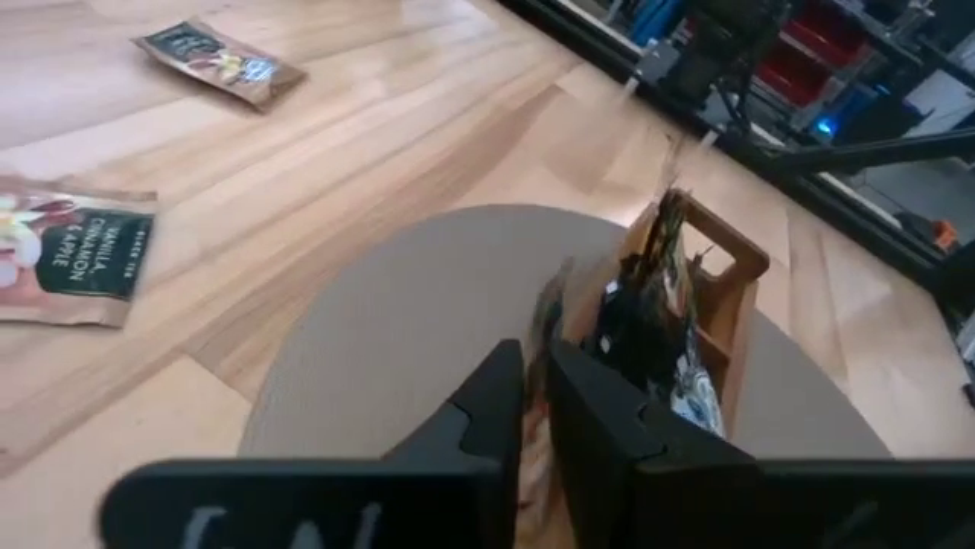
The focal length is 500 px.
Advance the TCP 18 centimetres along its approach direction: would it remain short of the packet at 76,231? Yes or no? no
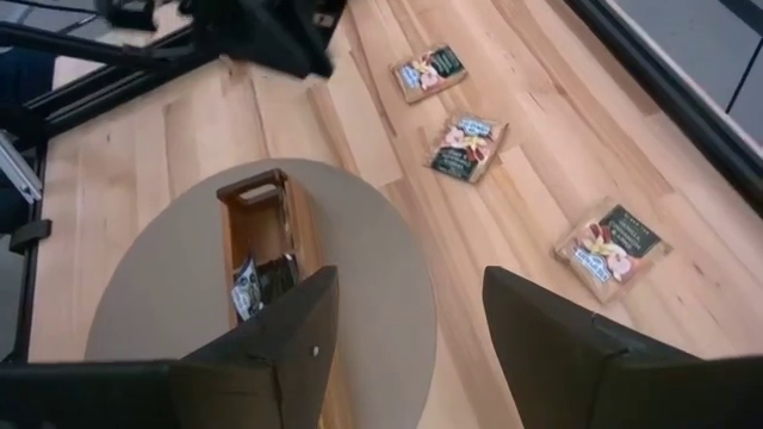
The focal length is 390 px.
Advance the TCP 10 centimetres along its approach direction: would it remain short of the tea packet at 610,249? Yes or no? yes
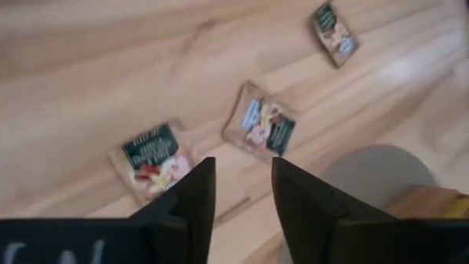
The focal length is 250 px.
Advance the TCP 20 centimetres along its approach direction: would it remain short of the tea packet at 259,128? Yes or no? no
